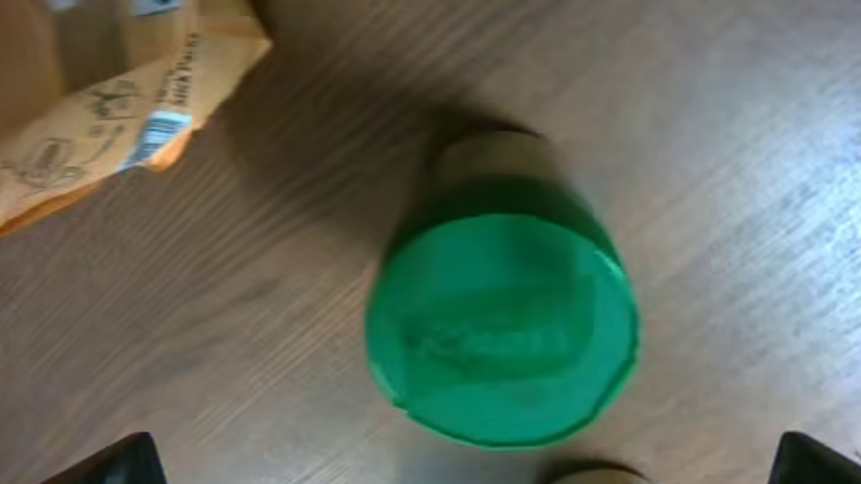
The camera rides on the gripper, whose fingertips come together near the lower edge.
Question: How much more forward travel do the fingers need to be level with the container at <501, 305>? A rough figure will do. Use a full sentence.
Answer: The approach depth from the fingertips to the container at <501, 305> is about 4 cm.

